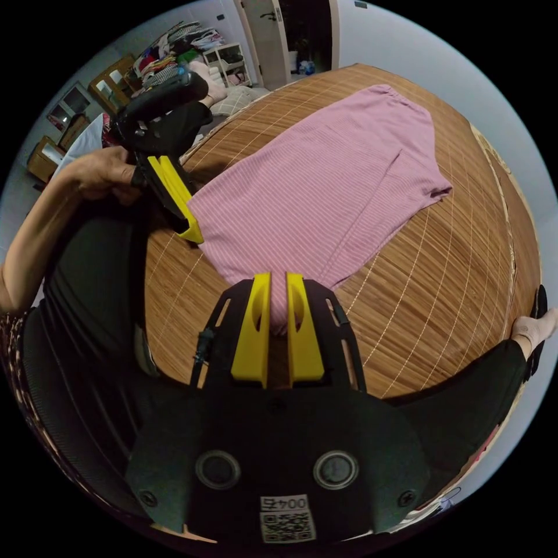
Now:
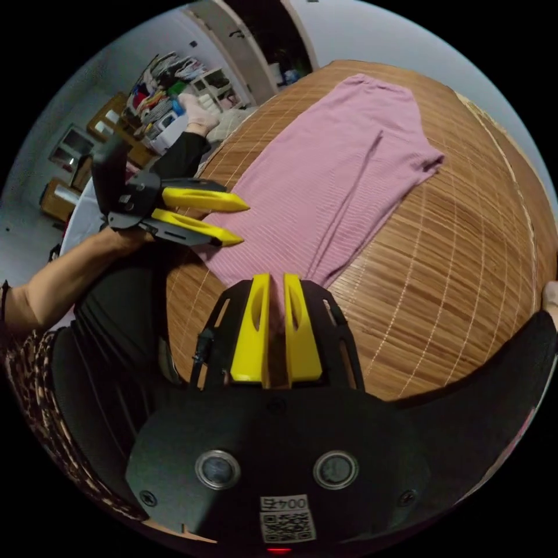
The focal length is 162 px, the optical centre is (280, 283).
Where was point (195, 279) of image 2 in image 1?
[182, 264]
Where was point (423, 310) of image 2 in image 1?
[410, 324]
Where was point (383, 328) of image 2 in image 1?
[376, 336]
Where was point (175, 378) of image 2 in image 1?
[153, 370]
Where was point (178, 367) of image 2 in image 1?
[156, 359]
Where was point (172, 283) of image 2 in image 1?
[153, 265]
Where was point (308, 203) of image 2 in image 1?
[324, 204]
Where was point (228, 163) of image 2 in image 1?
[235, 140]
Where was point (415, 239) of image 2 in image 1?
[413, 259]
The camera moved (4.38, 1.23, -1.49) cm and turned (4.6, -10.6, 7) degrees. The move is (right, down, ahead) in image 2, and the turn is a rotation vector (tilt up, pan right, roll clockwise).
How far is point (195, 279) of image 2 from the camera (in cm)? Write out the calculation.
Match in image 1: (182, 264)
Lens distortion: too large to triangulate
Depth by eye ≈ 27.3 cm
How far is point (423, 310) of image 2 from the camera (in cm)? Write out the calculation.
Match in image 1: (410, 324)
Lens distortion: too large to triangulate
Depth by eye ≈ 15.7 cm
